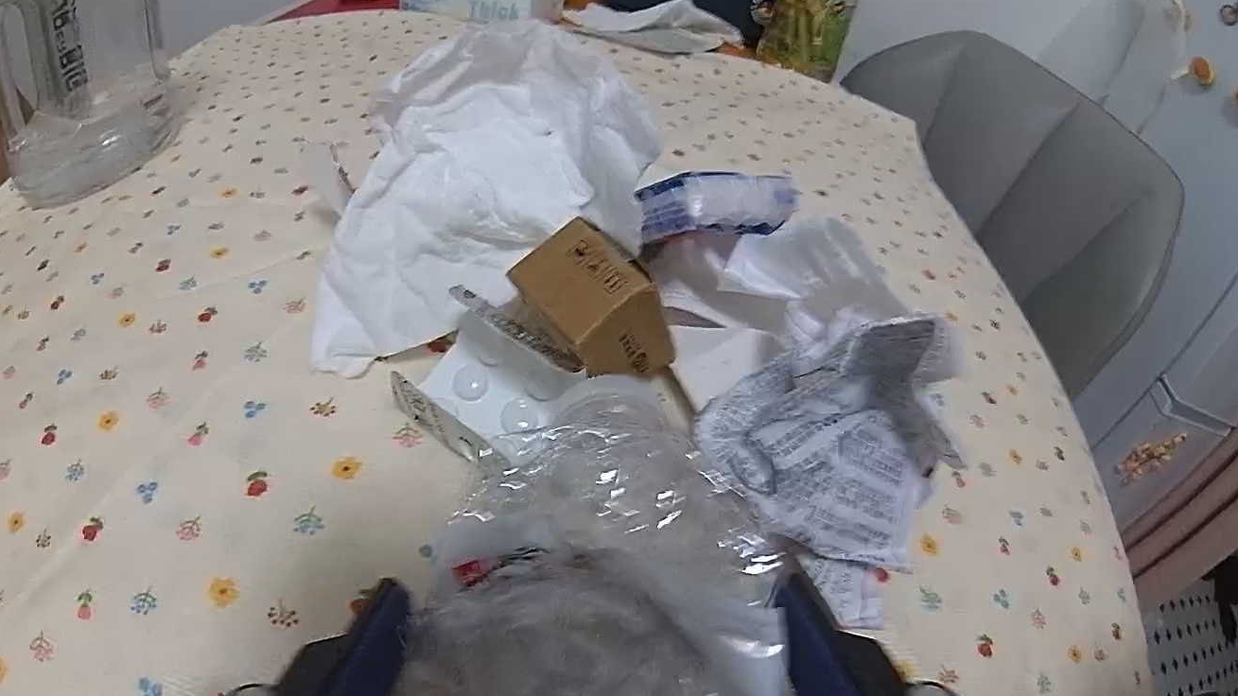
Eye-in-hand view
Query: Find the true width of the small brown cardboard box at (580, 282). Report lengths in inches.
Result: About 1.0 inches
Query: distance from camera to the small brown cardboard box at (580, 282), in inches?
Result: About 5.5 inches
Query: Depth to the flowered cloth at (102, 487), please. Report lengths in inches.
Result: About 4.9 inches
